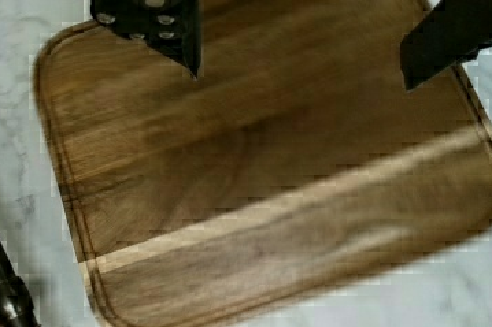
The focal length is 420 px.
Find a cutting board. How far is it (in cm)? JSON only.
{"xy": [263, 181], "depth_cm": 38.7}
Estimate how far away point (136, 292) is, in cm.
37.2
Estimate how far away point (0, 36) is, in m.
0.437
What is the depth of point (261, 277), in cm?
37.1
